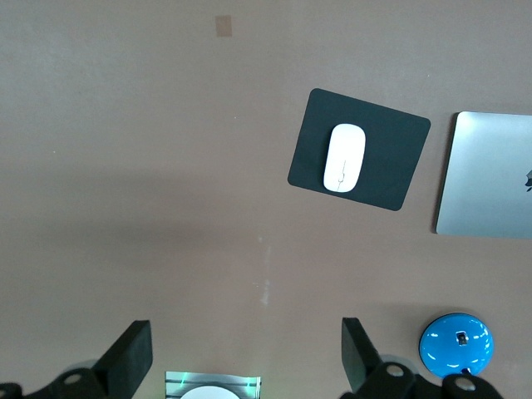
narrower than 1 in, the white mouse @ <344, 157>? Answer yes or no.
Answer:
no
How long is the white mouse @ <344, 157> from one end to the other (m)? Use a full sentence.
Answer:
The length of the white mouse @ <344, 157> is about 0.113 m.
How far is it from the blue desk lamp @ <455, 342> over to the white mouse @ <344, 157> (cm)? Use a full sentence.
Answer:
The blue desk lamp @ <455, 342> and the white mouse @ <344, 157> are 42.6 cm apart.
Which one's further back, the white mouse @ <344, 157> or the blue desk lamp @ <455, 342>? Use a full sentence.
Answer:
Seen from the camera, of the white mouse @ <344, 157> and the blue desk lamp @ <455, 342> the further one is the blue desk lamp.
